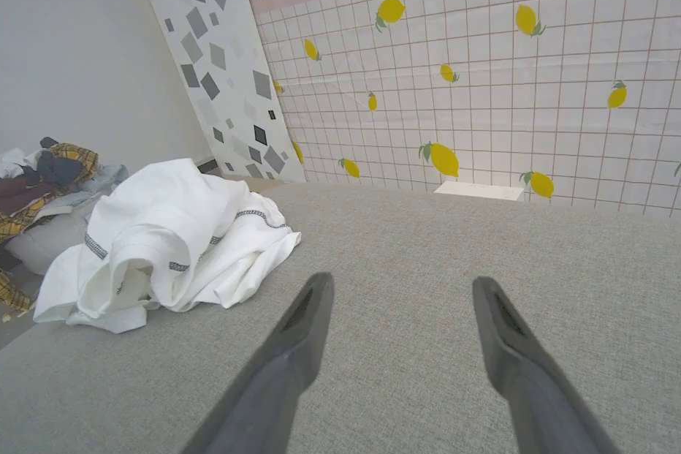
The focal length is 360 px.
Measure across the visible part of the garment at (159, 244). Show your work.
True size ≈ 13.3 cm
Edge pixels: (142, 168), (175, 311)
Size in pixels = √((175 − 142)² + (311 − 168)²) = 147 px
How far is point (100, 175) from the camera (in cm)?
125.3
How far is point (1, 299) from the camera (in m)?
1.157
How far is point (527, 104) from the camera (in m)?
0.786
